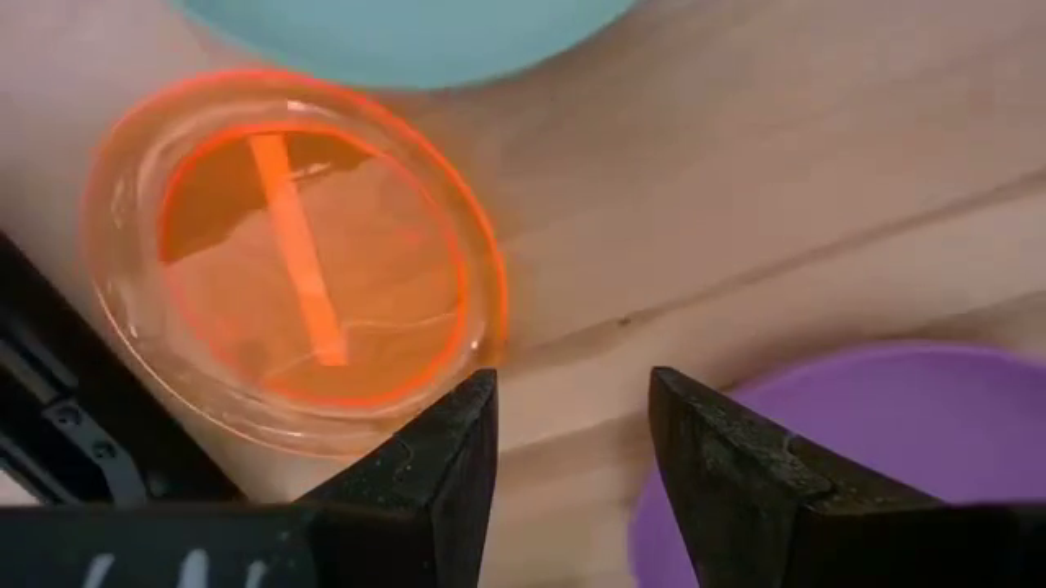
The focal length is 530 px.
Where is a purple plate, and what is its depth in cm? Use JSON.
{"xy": [916, 417], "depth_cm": 22.3}
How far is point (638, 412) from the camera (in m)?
0.24
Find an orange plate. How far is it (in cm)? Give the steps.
Position in the image: (303, 260)
Edge pixels: (180, 86), (396, 417)
Span in the image = √((396 - 180)² + (417 - 86)²) = 395 px
Real span ≈ 15.0 cm
Depth = focal length × real span / span in the image = 530 × 15.0 / 395 = 20.1 cm
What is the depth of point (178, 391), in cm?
23.4
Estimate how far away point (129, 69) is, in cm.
17.3
